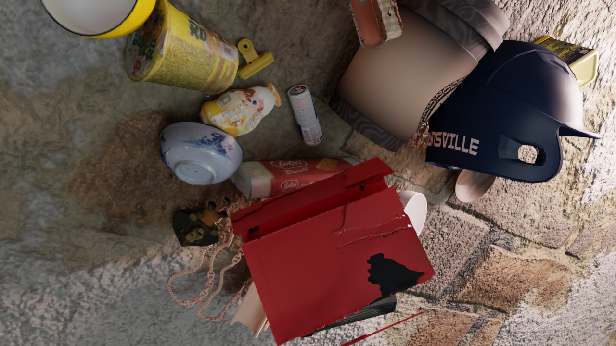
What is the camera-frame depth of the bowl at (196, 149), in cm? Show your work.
Edges: (160, 153), (242, 153)
Real span parallel to the image plane: about 11.0 cm
Span in pixels = 242 - 160 = 82 px
Focal length: about 440 px
Distance = focal length * real span / span in pixels = 440 * 11.0 / 82 = 59.0 cm
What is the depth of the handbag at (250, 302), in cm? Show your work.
Edges: (214, 243), (257, 333)
Real span parallel to the image plane: about 17.2 cm
Span in pixels = sqrt((257 - 214)^2 + (333 - 243)^2) = 100 px
Distance = focal length * real span / span in pixels = 440 * 17.2 / 100 = 75.7 cm
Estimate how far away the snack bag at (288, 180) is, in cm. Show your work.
Edges: (237, 169), (360, 162)
Real span parallel to the image plane: about 19.7 cm
Span in pixels = sqrt((360 - 237)^2 + (169 - 162)^2) = 123 px
Distance = focal length * real span / span in pixels = 440 * 19.7 / 123 = 70.5 cm
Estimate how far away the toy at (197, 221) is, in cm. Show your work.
Edges: (173, 217), (226, 217)
Real span parallel to the image plane: about 7.9 cm
Span in pixels = 226 - 173 = 53 px
Distance = focal length * real span / span in pixels = 440 * 7.9 / 53 = 65.6 cm
